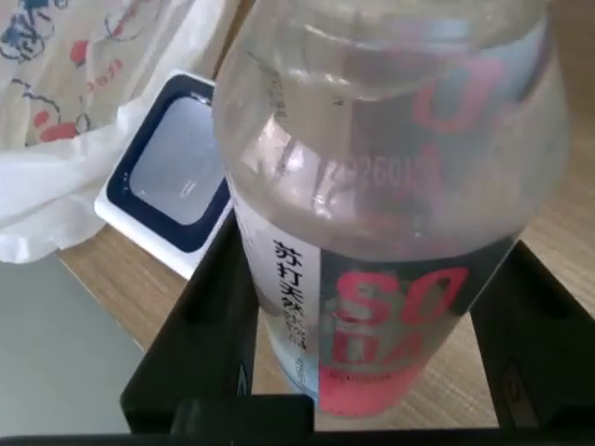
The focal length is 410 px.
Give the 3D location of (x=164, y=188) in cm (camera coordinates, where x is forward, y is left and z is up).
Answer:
(23.2, 7.5, 1.9)

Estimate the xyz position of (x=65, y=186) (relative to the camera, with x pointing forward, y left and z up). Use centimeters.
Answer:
(29.5, 16.4, 2.6)

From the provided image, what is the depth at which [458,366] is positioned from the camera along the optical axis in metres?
0.20

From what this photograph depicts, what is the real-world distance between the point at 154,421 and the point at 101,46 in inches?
16.29

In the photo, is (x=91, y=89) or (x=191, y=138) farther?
(x=91, y=89)

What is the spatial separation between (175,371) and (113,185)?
203 mm

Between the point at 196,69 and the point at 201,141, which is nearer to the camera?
the point at 201,141

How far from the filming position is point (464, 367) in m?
0.20

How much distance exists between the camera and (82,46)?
393 millimetres

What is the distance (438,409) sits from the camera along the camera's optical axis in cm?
20.0

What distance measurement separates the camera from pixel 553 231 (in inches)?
8.24

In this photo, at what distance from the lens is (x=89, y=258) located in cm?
30.9

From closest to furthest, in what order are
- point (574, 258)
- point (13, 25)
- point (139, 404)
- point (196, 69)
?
point (139, 404) < point (574, 258) < point (196, 69) < point (13, 25)

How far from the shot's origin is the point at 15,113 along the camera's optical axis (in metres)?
0.37

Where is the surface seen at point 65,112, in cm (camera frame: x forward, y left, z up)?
(37.9, 21.1, 10.2)

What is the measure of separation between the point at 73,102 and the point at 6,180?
12.4 centimetres

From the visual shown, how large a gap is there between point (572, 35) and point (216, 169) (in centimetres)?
23.9

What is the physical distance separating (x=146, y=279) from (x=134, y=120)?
0.352 ft

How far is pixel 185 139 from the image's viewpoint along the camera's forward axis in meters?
0.24

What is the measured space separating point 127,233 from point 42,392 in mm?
1189

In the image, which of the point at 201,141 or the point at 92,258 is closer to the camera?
the point at 201,141

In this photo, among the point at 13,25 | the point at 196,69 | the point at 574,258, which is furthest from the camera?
the point at 13,25

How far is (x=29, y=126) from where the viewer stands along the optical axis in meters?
0.38
